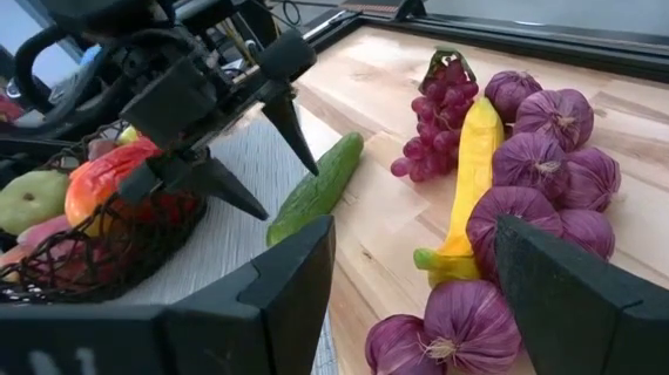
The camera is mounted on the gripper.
Question: If I wanted my jaws lined up with the green cucumber, how far would I slide sideways?
1: left 0.08 m
2: right 0.08 m
Answer: 1

Question: How much reach is still needed along the approach axis to get level with the green cucumber?
1: 0.15 m
2: 0.09 m
3: 0.25 m
Answer: 3

